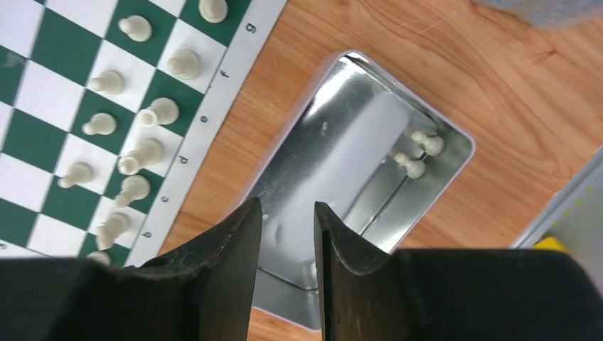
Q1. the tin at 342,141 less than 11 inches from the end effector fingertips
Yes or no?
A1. Yes.

